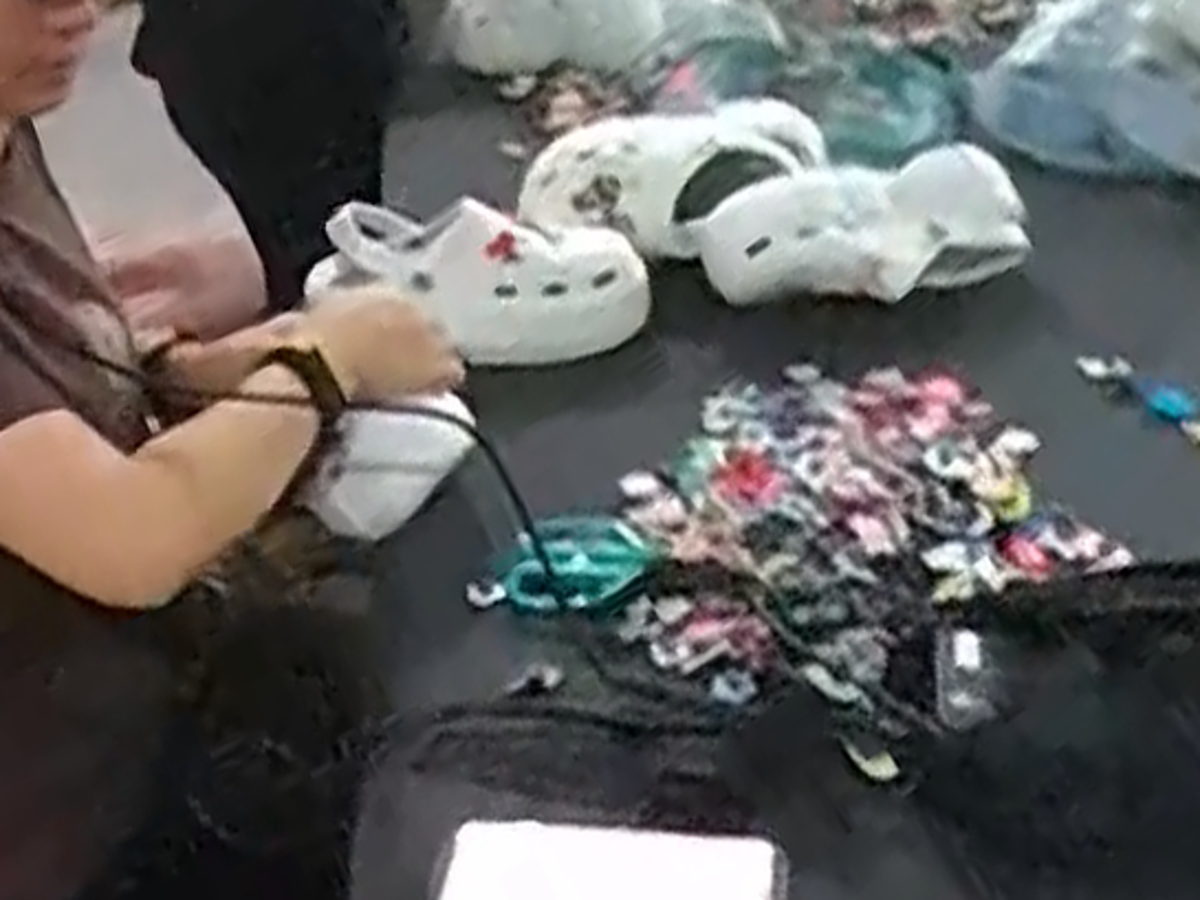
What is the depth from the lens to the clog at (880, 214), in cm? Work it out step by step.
Opposite edges: (700, 263), (1024, 207)
True size across the line of sight: about 25.0 cm
Size in pixels = sqrt((1024 - 700)^2 + (263 - 207)^2) = 329 px
Focal length: about 1680 px
Depth = focal length * true size / size in pixels = 1680 * 25.0 / 329 = 127.7 cm
